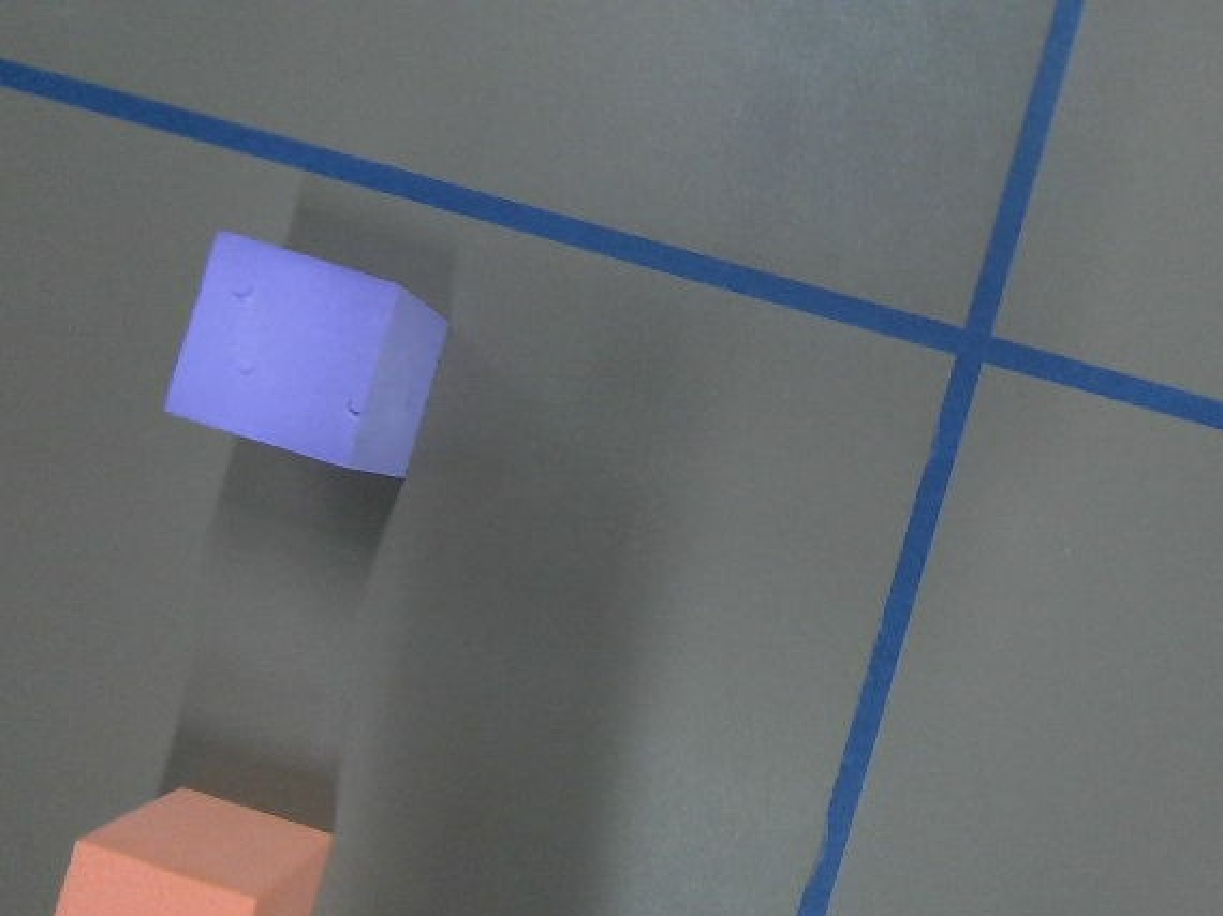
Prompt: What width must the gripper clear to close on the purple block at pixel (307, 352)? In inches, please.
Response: 3.2

